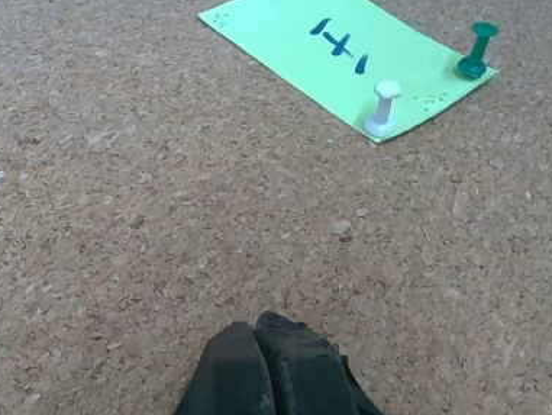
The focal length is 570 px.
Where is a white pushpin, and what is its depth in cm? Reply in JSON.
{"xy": [380, 126], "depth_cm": 14.3}
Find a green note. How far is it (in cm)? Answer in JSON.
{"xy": [313, 29], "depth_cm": 16.9}
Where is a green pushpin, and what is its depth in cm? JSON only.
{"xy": [470, 66], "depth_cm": 15.6}
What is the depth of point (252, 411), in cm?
7.0
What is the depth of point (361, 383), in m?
0.102
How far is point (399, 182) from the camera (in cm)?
13.3
